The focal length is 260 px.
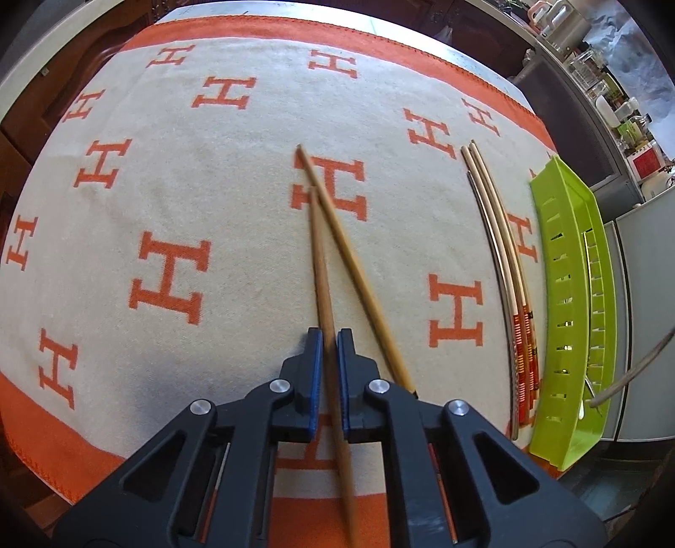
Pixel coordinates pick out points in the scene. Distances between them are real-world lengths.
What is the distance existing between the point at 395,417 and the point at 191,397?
104 millimetres

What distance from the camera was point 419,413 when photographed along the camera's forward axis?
0.065m

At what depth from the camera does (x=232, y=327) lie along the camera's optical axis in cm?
12.2

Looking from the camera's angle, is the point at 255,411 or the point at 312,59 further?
the point at 312,59

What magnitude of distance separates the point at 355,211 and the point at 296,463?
14.9 centimetres

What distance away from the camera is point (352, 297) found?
140 mm

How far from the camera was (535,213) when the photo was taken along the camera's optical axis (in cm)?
20.2

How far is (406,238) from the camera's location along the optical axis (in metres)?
0.157

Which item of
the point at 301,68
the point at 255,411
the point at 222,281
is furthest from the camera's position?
the point at 301,68

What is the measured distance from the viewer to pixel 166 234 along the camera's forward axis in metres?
0.126

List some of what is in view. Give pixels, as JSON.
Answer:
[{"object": "green tray", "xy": [565, 295]}]

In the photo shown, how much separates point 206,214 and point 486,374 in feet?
0.679

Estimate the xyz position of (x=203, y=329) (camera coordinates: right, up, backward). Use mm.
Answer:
(-65, -33, -119)

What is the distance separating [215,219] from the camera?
13.5cm

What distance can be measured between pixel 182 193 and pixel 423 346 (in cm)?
17.0

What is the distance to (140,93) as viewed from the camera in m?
0.146

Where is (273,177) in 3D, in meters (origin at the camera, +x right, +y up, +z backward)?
(-0.035, 0.053, -0.149)

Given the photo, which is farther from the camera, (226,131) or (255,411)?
(226,131)
